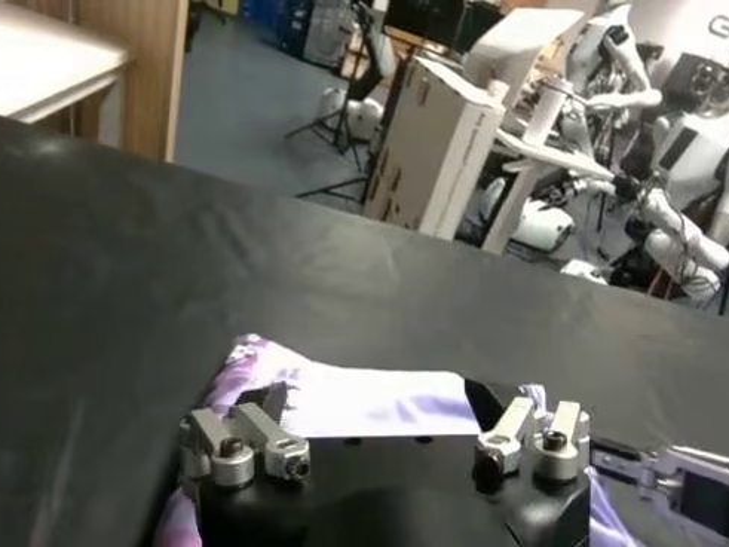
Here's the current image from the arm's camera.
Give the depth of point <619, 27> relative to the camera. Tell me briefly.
Roughly 2.499 m.

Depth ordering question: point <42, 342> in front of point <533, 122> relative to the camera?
yes

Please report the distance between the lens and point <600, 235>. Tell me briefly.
Maybe 3.713 m.

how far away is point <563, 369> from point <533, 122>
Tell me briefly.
approx 1.106 m

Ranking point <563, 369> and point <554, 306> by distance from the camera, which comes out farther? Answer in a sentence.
My answer is point <554, 306>.

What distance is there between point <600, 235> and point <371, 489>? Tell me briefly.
Around 4.008 m.

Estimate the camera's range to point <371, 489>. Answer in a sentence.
I'd say 0.146 m.

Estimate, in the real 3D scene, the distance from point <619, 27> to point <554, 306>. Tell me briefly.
Roughly 2.536 m in a straight line.

